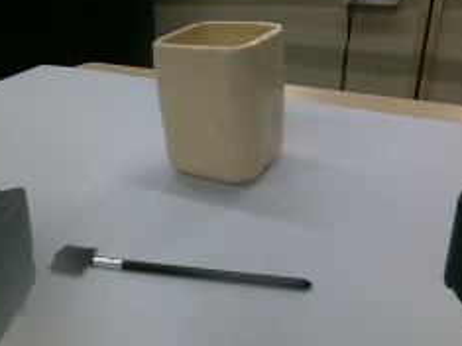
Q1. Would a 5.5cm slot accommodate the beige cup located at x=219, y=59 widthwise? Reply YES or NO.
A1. NO

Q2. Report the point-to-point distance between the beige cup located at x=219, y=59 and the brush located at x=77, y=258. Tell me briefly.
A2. Roughly 16.0cm.

